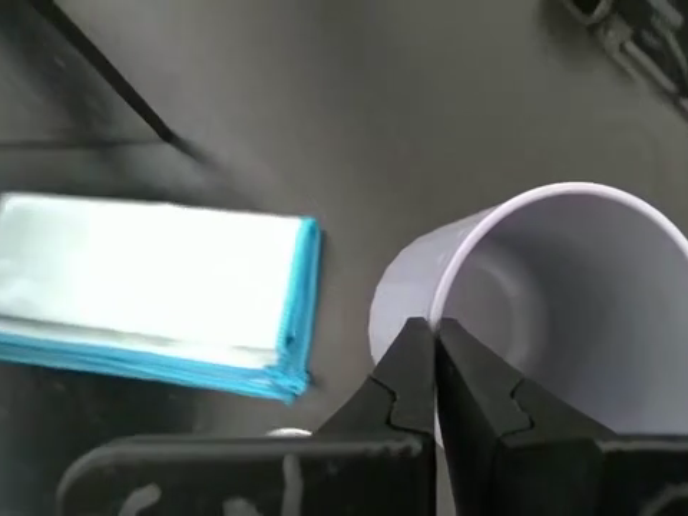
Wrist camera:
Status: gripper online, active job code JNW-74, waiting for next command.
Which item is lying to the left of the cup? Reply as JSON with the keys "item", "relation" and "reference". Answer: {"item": "folded white cloth with blue edges", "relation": "left of", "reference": "cup"}
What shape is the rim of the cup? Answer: Round
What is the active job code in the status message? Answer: The active job code is JNW-74.
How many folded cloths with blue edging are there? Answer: One
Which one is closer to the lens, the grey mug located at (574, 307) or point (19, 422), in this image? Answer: The grey mug located at (574, 307)
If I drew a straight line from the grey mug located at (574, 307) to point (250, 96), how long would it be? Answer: ~9.9 inches
